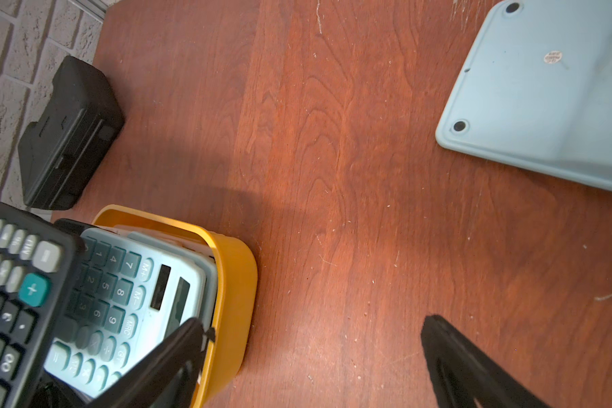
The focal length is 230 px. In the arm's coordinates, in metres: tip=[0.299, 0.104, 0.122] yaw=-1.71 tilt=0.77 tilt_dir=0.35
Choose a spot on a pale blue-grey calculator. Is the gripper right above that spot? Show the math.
Pale blue-grey calculator: at (139, 289)
Going straight down, the gripper lands at: (371, 288)
Offset right in the picture ≈ -0.165 m
Offset up in the picture ≈ 0.000 m
Picture right, in the arm's axes = (cos(yaw), sin(yaw)) = (cos(-1.71), sin(-1.71)) = (-0.139, -0.990)
Picture up, in the arm's axes = (-sin(yaw), cos(yaw)) = (0.990, -0.139)
Move = offset right * picture right + offset up * picture up = -0.165 * (-0.139, -0.990) + 0.000 * (0.990, -0.139) = (0.023, 0.163) m
Goal = tip + move = (0.299, 0.104) + (0.023, 0.163) = (0.322, 0.267) m
Length of the move = sqrt(0.023^2 + 0.163^2) = 0.165 m
Lined up (within 0.02 m)? 0.165 >= 0.02, so no
